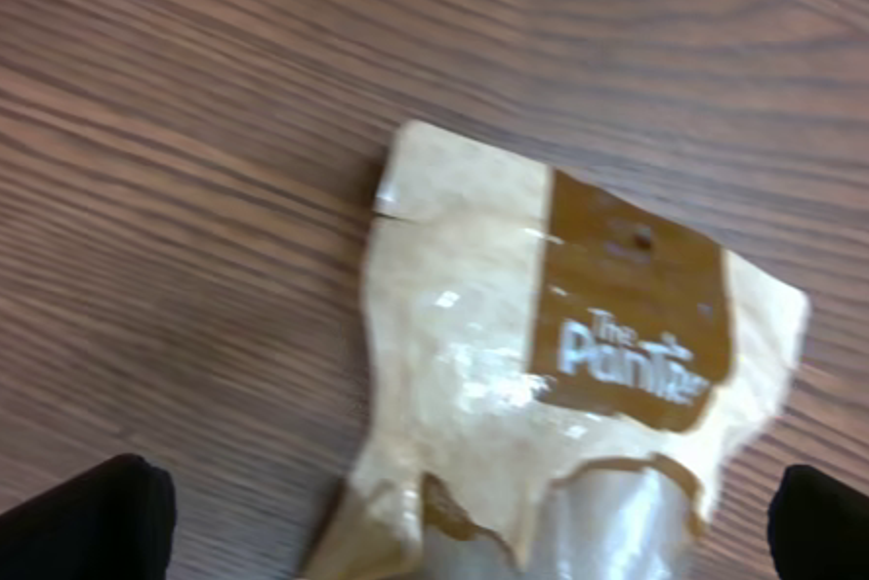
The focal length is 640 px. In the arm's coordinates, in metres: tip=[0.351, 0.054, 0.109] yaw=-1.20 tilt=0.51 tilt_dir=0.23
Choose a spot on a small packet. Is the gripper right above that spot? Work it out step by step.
Small packet: pixel (586, 338)
Spot straight below the gripper: (441, 417)
Gap right in the picture: about 0.036 m
Gap up in the picture: about 0.019 m
Picture right, in the arm's axes = (cos(yaw), sin(yaw)) = (cos(-1.20), sin(-1.20)) = (0.362, -0.932)
Picture up, in the arm's axes = (-sin(yaw), cos(yaw)) = (0.932, 0.362)
Move = gap right * picture right + gap up * picture up = 0.036 * (0.362, -0.932) + 0.019 * (0.932, 0.362) = (0.031, -0.027) m
New position = tip + move = (0.351, 0.054) + (0.031, -0.027) = (0.382, 0.027) m
Distance to move = sqrt(0.031^2 + (-0.027)^2) = 0.041 m
Lined up (within 0.02 m)? 0.041 >= 0.02, so no
